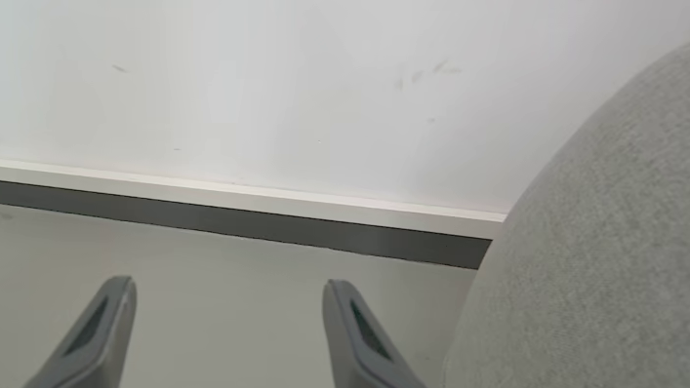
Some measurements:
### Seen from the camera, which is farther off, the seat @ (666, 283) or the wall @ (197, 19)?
The wall.

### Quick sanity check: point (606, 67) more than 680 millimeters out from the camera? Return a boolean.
False

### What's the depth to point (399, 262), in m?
0.567 meters.

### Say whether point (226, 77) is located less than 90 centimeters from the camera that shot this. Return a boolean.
True

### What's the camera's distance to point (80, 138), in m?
0.516 meters.

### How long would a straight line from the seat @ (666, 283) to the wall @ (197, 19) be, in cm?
41.6 centimeters.

